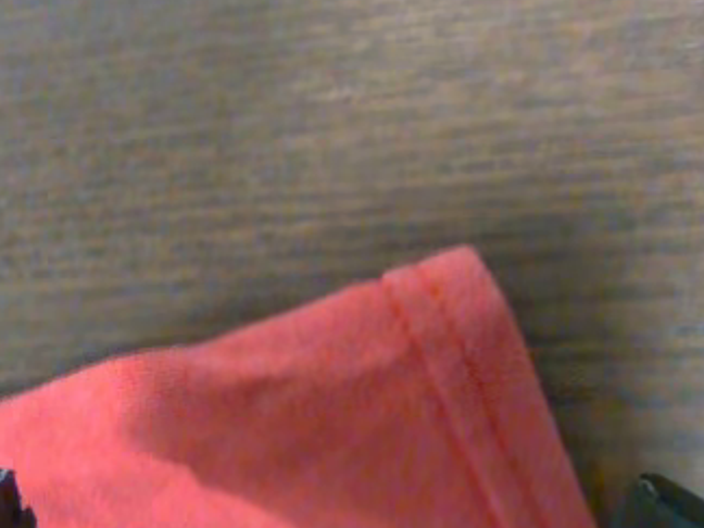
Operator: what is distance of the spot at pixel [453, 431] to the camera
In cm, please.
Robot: 11.3
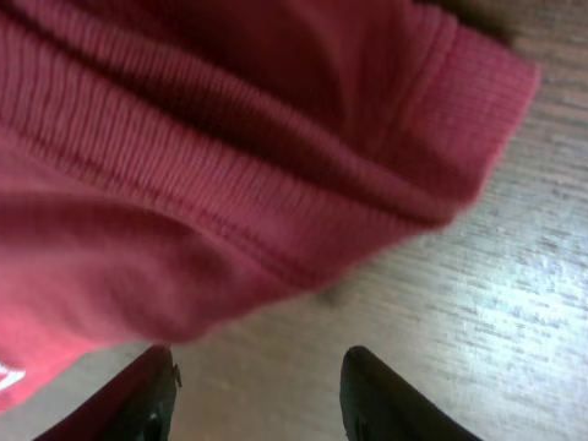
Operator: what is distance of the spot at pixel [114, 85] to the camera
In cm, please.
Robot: 7.8
